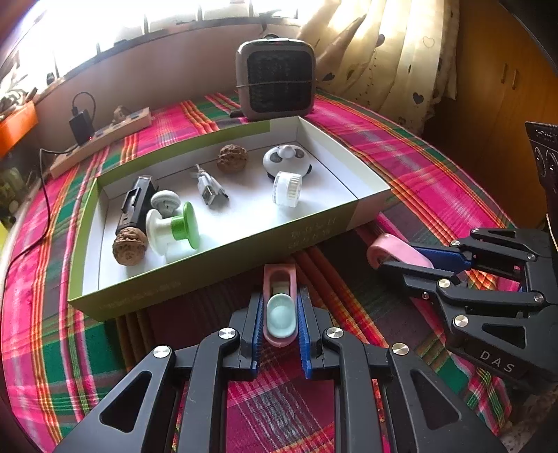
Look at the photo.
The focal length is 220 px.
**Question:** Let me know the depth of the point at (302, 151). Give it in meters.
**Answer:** Around 0.200 meters

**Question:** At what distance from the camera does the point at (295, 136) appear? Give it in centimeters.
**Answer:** Around 24.3 centimeters

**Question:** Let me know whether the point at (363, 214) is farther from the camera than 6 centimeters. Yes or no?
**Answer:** Yes

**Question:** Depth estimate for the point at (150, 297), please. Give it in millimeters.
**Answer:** Around 111 millimeters

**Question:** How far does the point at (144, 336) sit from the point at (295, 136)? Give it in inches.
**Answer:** Around 10.0 inches

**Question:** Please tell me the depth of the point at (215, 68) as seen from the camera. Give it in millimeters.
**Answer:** Around 412 millimeters

